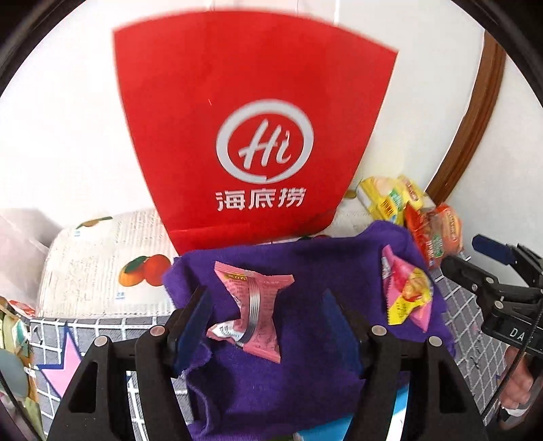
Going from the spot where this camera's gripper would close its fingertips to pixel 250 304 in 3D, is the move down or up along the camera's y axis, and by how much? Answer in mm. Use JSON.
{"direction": "down", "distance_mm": 25}

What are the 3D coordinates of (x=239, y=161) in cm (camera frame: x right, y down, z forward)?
(-2.4, -6.5, 17.4)

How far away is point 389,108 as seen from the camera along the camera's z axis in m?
0.276

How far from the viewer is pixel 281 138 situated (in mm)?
161

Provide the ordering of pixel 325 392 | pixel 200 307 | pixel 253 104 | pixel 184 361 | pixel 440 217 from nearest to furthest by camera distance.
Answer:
pixel 184 361 → pixel 200 307 → pixel 253 104 → pixel 325 392 → pixel 440 217

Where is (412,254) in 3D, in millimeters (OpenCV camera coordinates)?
(222, 29, 264)

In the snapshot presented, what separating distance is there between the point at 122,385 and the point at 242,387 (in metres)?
0.162

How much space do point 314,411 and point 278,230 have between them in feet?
0.740

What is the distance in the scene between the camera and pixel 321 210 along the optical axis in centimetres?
25.8

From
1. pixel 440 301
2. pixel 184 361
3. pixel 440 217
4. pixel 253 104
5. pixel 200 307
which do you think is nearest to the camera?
pixel 184 361

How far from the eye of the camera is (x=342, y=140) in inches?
6.90

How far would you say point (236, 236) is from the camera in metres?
0.259

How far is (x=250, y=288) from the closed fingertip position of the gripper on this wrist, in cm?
5.5

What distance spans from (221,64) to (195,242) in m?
0.203

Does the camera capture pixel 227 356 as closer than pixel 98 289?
Yes

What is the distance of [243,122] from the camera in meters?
0.143

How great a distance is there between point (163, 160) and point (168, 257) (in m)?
0.155

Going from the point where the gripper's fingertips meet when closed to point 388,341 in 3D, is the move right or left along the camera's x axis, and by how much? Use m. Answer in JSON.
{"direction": "right", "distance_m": 0.048}

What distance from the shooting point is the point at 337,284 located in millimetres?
256

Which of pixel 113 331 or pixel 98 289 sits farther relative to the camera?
pixel 98 289

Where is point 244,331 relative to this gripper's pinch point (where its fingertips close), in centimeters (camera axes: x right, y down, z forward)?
(-2.0, 5.0, 3.9)

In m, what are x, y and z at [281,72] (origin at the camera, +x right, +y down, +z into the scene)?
(0.010, -0.115, 0.114)

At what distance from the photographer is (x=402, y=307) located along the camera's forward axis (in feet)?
0.660

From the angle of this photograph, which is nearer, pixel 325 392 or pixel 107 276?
pixel 325 392

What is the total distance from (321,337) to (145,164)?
0.834 feet

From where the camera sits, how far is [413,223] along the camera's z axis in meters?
0.290

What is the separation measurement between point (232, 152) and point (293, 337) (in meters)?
0.199
